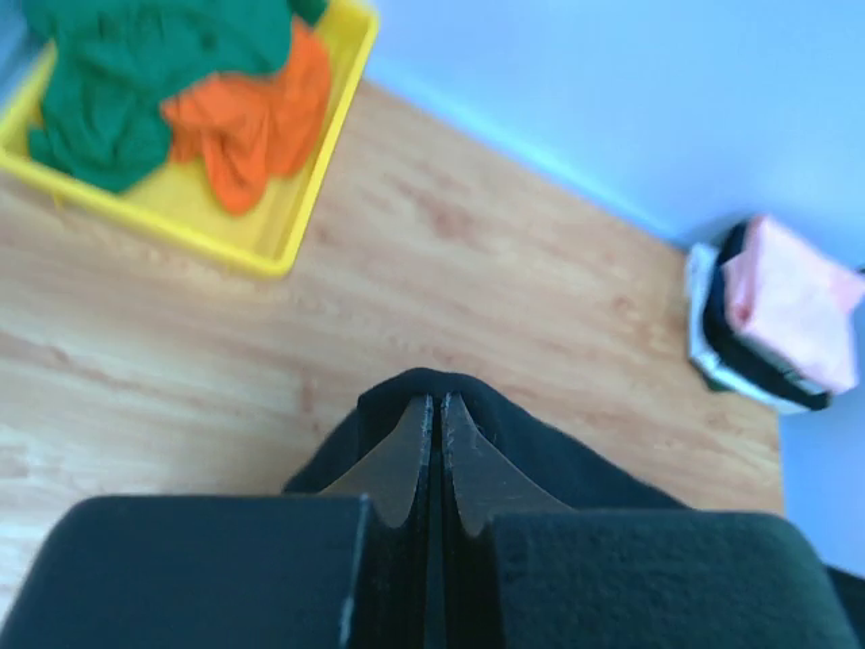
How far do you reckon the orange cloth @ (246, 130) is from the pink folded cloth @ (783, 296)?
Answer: Close to 0.742m.
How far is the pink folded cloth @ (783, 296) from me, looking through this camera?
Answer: Close to 0.755m.
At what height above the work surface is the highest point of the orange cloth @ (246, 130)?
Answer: Its top is 0.065m up.
